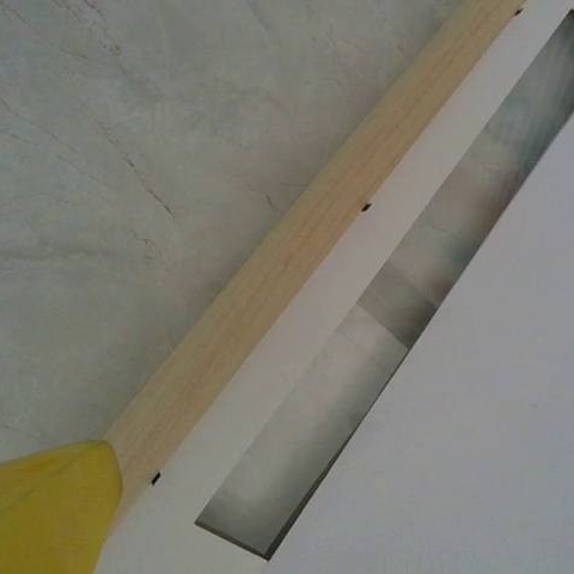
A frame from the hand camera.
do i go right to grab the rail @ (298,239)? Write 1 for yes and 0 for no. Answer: 0
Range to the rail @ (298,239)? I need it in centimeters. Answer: 18.0 centimeters
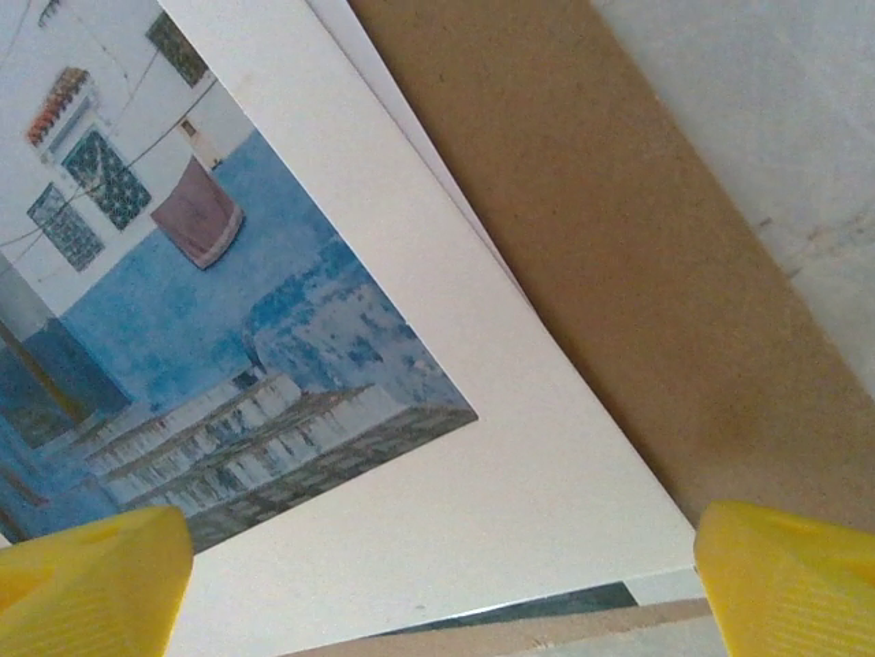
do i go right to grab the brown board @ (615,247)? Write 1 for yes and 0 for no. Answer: 1
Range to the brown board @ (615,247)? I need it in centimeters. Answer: 9.2 centimeters
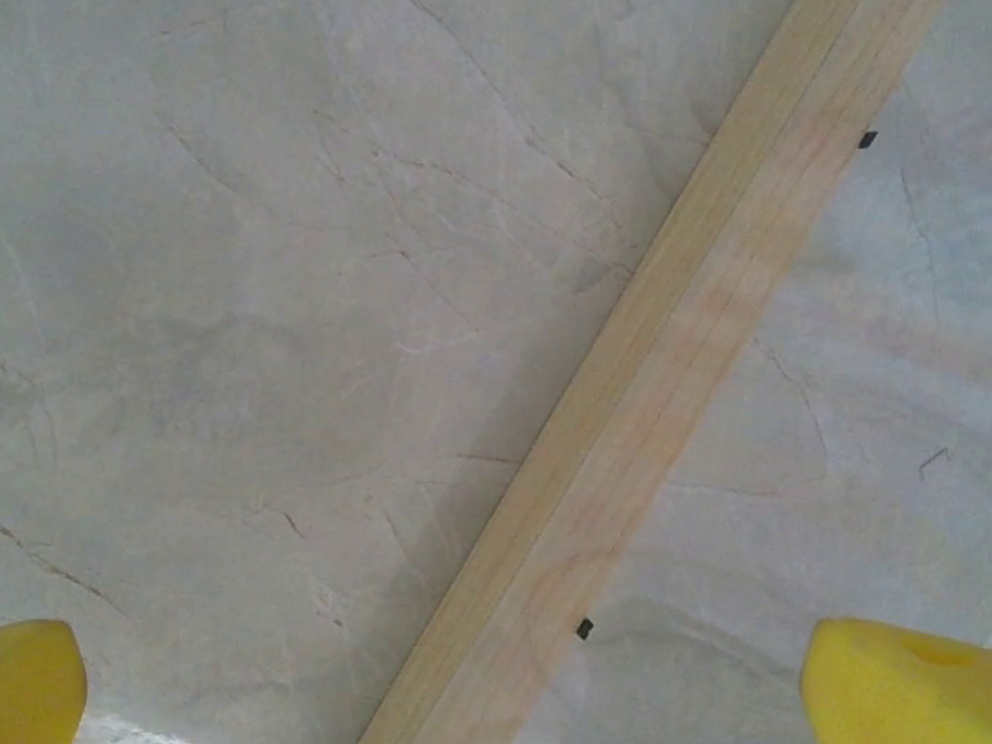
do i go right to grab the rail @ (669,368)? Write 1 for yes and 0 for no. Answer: 1
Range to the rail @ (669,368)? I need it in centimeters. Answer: 15.3 centimeters
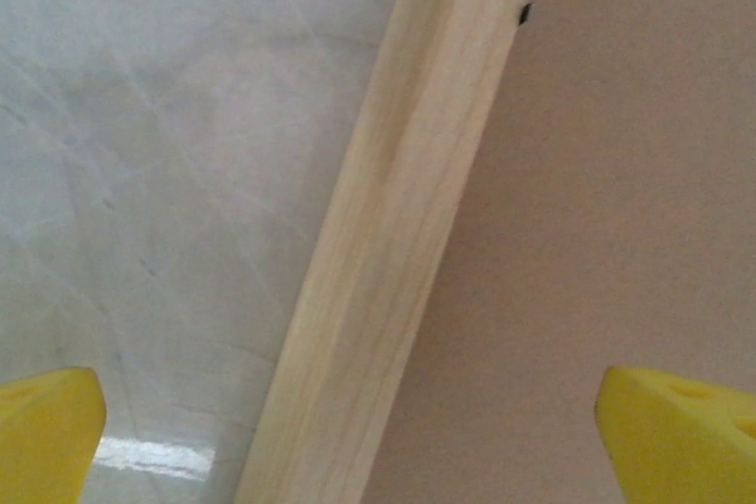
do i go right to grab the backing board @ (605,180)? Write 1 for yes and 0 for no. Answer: 1
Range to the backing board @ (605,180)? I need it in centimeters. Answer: 15.6 centimeters
